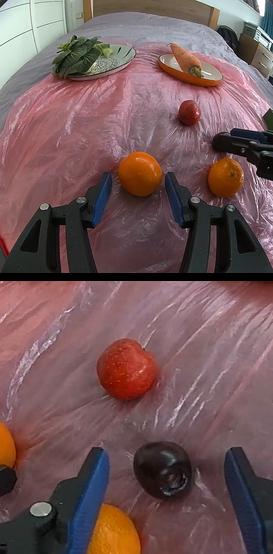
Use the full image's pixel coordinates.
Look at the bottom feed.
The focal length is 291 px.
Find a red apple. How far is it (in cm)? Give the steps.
Position in the image: (127, 369)
Edge pixels: (106, 348), (146, 392)
Span in the image = √((146 − 106)² + (392 − 348)²) = 59 px
Physical span ≈ 3.3 cm
Depth = focal length × physical span ÷ span in the image = 291 × 3.3 ÷ 59 = 16.3 cm
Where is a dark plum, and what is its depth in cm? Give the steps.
Position in the image: (163, 470)
Edge pixels: (134, 474), (193, 467)
Span in the image = √((193 − 134)² + (474 − 467)²) = 59 px
Physical span ≈ 2.7 cm
Depth = focal length × physical span ÷ span in the image = 291 × 2.7 ÷ 59 = 13.3 cm
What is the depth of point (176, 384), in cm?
16.1
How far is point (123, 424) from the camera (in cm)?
15.7
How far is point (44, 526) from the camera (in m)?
0.069
